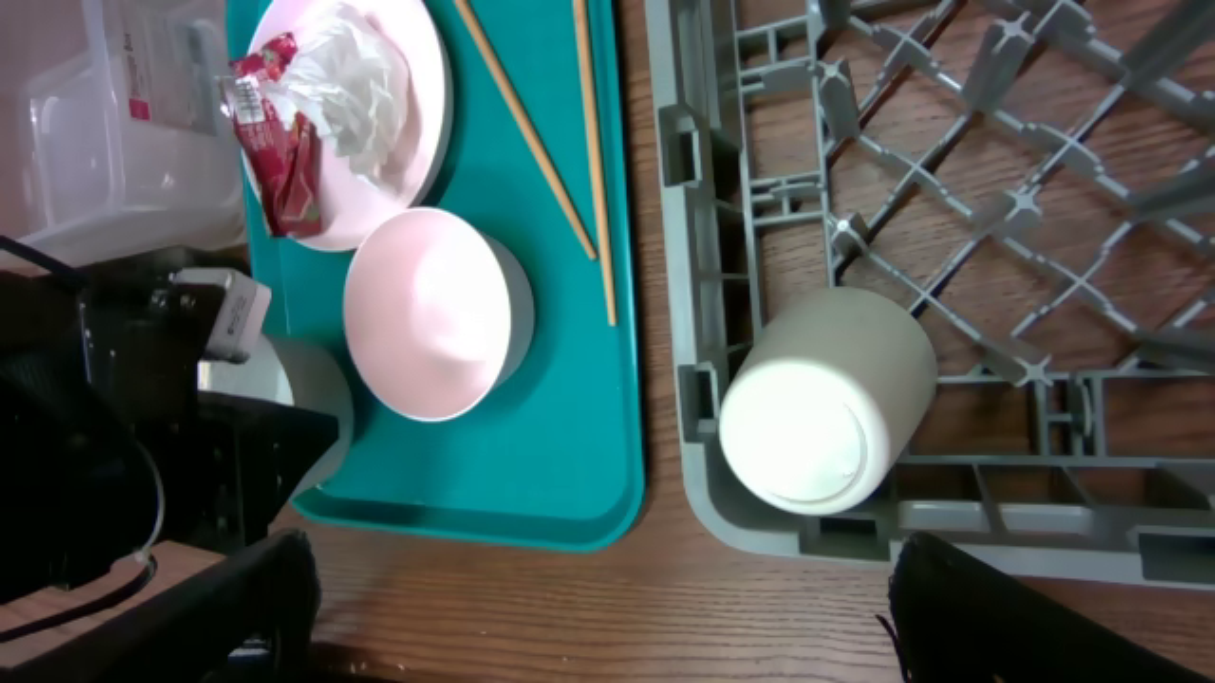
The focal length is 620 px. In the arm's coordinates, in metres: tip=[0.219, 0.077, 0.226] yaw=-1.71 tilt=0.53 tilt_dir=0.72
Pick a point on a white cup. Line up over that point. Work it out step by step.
White cup: pixel (832, 387)
Spot straight below the gripper: (751, 415)
Offset right in the picture ≈ 0.025 m
Offset up in the picture ≈ 0.012 m
Picture right, in the arm's axes = (cos(yaw), sin(yaw)) = (cos(-1.71), sin(-1.71)) = (-0.139, -0.990)
Picture up, in the arm's axes = (-sin(yaw), cos(yaw)) = (0.990, -0.139)
Move = offset right · picture right + offset up · picture up = 0.025 · (-0.139, -0.990) + 0.012 · (0.990, -0.139) = (0.008, -0.026) m
Target = tip + move = (0.219, 0.077) + (0.008, -0.026) = (0.227, 0.051) m
Distance to move = √(0.008² + (-0.026)²) = 0.027 m
Lined up to begin with (within 0.02 m)? 0.027 ≥ 0.02, so no
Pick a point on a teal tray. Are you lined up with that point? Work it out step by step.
Teal tray: pixel (521, 475)
Spot straight below the gripper: (751, 415)
Offset right in the picture ≈ -0.161 m
Offset up in the picture ≈ -0.075 m
Picture right, in the arm's axes = (cos(yaw), sin(yaw)) = (cos(-1.71), sin(-1.71)) = (-0.139, -0.990)
Picture up, in the arm's axes = (-sin(yaw), cos(yaw)) = (0.990, -0.139)
Move = offset right · picture right + offset up · picture up = -0.161 · (-0.139, -0.990) + (-0.075) · (0.990, -0.139) = (-0.052, 0.170) m
Target = tip + move = (0.219, 0.077) + (-0.052, 0.170) = (0.167, 0.247) m
Distance to move = √((-0.052)² + 0.170²) = 0.178 m
Lined up (within 0.02 m)? 0.178 ≥ 0.02, so no
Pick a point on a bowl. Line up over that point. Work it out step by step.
Bowl: pixel (441, 306)
Spot straight below the gripper: (751, 415)
Offset right in the picture ≈ -0.214 m
Offset up in the picture ≈ 0.029 m
Picture right, in the arm's axes = (cos(yaw), sin(yaw)) = (cos(-1.71), sin(-1.71)) = (-0.139, -0.990)
Picture up, in the arm's axes = (-sin(yaw), cos(yaw)) = (0.990, -0.139)
Move = offset right · picture right + offset up · picture up = -0.214 · (-0.139, -0.990) + 0.029 · (0.990, -0.139) = (0.058, 0.208) m
Target = tip + move = (0.219, 0.077) + (0.058, 0.208) = (0.277, 0.285) m
Distance to move = √(0.058² + 0.208²) = 0.216 m
Lined up to begin with (within 0.02 m)? 0.216 ≥ 0.02, so no
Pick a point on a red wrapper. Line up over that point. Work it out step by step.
Red wrapper: pixel (285, 150)
Spot straight below the gripper: (751, 415)
Offset right in the picture ≈ -0.331 m
Offset up in the picture ≈ 0.131 m
Picture right, in the arm's axes = (cos(yaw), sin(yaw)) = (cos(-1.71), sin(-1.71)) = (-0.139, -0.990)
Picture up, in the arm's axes = (-sin(yaw), cos(yaw)) = (0.990, -0.139)
Move = offset right · picture right + offset up · picture up = -0.331 · (-0.139, -0.990) + 0.131 · (0.990, -0.139) = (0.176, 0.309) m
Target = tip + move = (0.219, 0.077) + (0.176, 0.309) = (0.395, 0.386) m
Distance to move = √(0.176² + 0.309²) = 0.356 m
Lined up to begin with (within 0.02 m)? 0.356 ≥ 0.02, so no
